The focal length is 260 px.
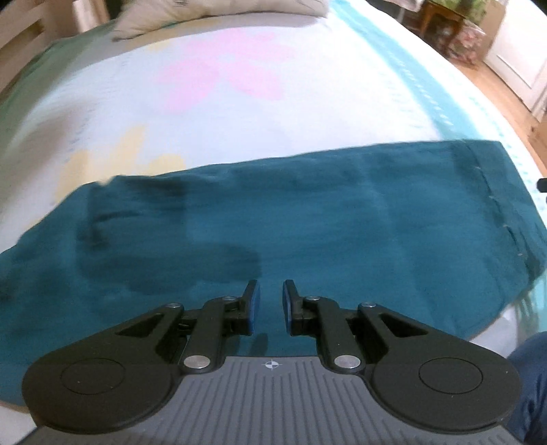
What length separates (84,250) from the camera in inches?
6.89

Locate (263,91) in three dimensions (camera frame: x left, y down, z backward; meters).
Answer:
(0.005, -0.157, -0.272)

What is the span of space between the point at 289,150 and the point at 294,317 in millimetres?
167

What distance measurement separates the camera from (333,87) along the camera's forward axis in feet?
0.912

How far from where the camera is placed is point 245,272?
17.1 cm

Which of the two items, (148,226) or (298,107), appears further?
(298,107)

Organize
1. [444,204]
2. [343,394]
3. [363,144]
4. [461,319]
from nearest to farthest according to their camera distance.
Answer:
[343,394], [461,319], [444,204], [363,144]

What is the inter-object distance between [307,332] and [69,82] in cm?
61.8

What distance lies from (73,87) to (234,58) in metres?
0.330

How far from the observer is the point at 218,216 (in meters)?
0.192

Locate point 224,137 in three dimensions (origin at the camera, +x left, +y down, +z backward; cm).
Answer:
(4.2, -8.6, -23.6)

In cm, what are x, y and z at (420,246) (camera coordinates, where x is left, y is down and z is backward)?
(-12.0, 1.6, -17.6)

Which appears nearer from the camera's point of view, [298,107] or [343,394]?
[343,394]

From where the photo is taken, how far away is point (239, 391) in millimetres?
50

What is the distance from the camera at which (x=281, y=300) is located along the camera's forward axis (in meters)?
0.161

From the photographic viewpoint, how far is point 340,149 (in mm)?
227

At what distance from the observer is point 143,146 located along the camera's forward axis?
0.773ft

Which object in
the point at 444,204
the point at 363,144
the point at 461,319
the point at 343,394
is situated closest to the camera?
the point at 343,394

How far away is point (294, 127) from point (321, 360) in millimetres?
225

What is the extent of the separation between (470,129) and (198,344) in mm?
394

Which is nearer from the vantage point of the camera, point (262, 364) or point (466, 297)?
point (262, 364)

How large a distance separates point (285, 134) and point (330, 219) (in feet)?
0.326

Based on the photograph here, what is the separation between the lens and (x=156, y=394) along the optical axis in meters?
0.045
